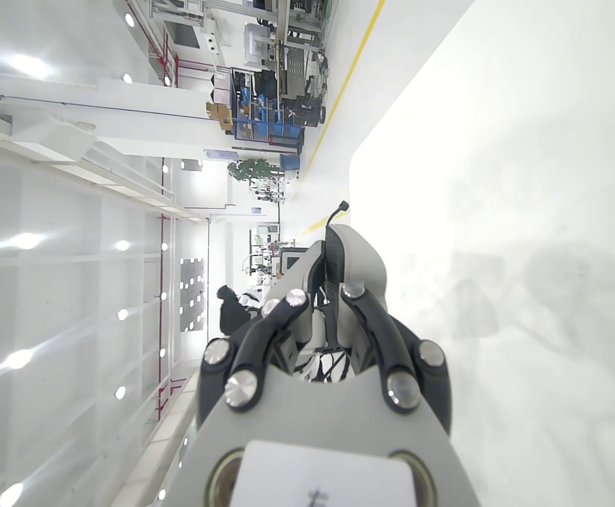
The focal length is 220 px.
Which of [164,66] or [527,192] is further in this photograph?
[164,66]

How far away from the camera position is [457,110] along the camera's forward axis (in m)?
0.27

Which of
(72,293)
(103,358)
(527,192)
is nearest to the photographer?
(527,192)

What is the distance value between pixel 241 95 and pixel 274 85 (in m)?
0.81

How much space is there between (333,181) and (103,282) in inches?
199.80

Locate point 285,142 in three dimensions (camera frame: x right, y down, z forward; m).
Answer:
(-0.972, -2.251, 5.056)

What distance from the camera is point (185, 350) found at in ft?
20.81

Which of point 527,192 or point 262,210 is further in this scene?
point 262,210

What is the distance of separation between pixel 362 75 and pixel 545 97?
2.44 metres

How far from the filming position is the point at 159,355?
5.77 meters

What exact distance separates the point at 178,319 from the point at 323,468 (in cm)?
798.8

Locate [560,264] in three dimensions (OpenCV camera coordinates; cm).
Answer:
(18.8, 2.2, 17.1)

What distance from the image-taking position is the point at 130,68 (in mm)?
4733

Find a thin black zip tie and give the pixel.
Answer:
(341,208)

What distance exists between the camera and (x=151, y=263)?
5.74 m

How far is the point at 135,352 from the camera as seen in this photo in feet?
16.03

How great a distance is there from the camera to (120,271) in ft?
15.56

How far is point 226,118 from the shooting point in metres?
4.37
